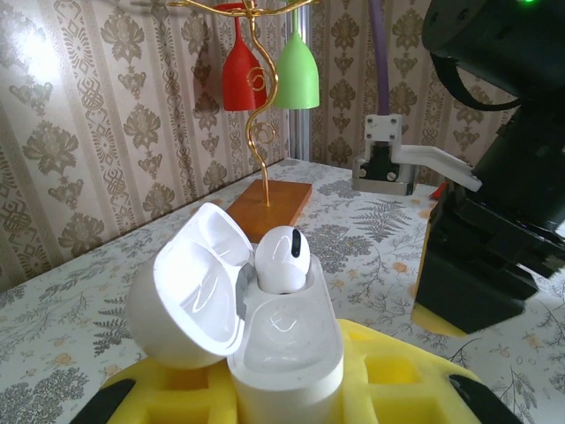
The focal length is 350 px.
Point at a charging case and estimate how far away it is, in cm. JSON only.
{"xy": [199, 311], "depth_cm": 6.0}
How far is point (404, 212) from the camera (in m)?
0.612
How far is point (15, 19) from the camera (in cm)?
40.6
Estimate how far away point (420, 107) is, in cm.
71.8
